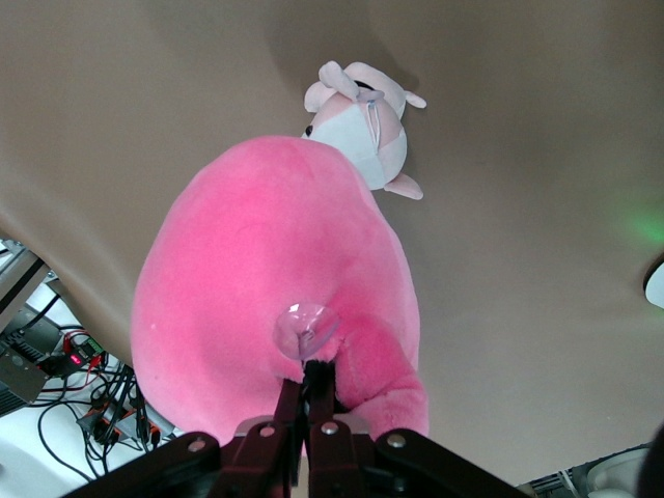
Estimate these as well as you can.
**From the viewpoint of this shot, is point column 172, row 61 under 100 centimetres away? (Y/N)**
Y

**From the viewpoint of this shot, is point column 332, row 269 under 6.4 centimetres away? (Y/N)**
N

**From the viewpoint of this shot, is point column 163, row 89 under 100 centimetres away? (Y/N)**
Y

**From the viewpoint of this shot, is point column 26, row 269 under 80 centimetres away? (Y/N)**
Y

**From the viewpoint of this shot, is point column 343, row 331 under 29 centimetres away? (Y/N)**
Y

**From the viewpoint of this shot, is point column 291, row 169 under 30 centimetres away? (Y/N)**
Y

